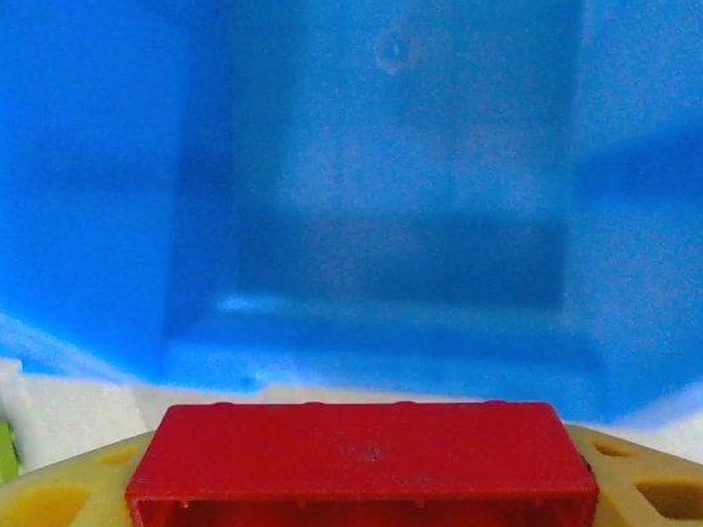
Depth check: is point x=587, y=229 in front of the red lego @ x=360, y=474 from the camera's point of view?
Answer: No
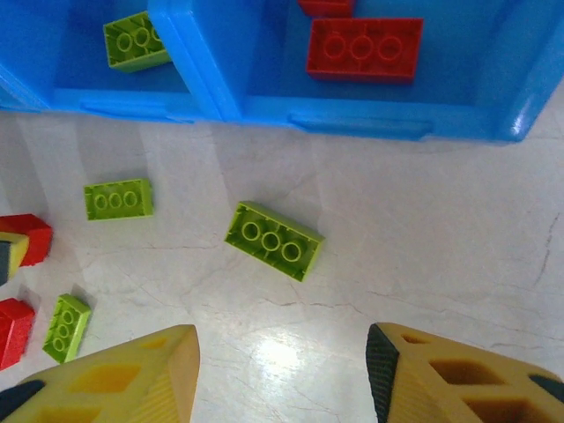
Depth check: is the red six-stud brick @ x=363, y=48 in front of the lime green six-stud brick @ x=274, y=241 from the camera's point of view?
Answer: Yes
